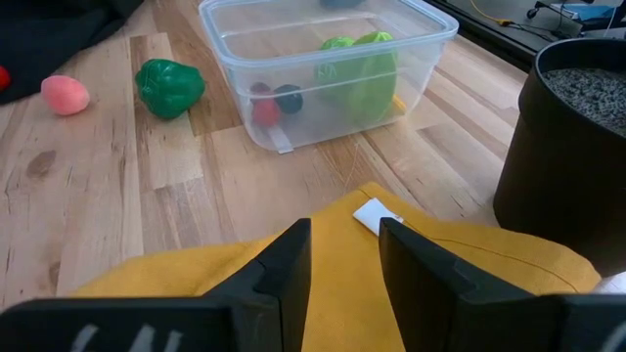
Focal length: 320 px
In image coordinates where x increases rightward, what sign, negative or positive, does the horizontal displacement from the small white tag at (373, 210) to the green toy pepper at (170, 82) have? negative
If you slide a card upward over the picture from the bottom, which of the green toy pepper at (170, 82) or the small white tag at (373, 210) disappears later? the green toy pepper
Which way does the small white tag at (373, 210) slide in the picture if it's pulled toward the green toy pepper at (170, 82), left or right? left
